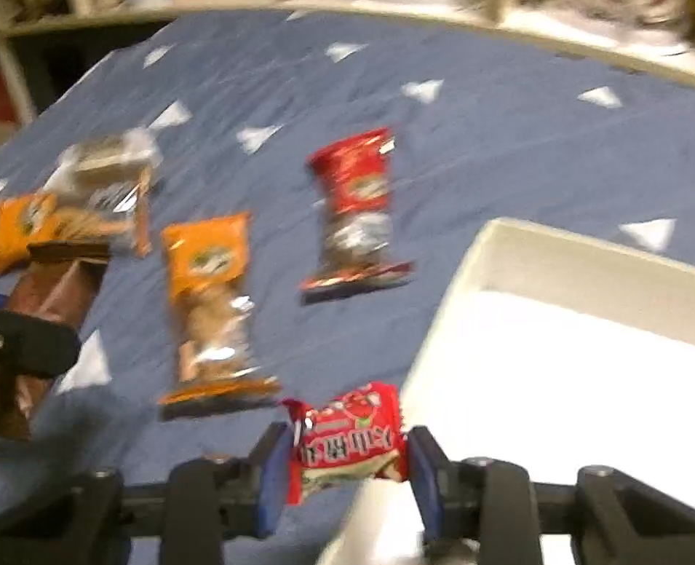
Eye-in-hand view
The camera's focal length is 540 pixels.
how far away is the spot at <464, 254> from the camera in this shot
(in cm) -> 33.2 cm.
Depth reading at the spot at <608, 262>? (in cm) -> 26.9 cm.
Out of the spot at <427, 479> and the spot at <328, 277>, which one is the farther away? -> The spot at <328, 277>.
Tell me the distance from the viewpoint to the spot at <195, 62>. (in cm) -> 52.7 cm.
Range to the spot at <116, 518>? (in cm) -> 7.8 cm.
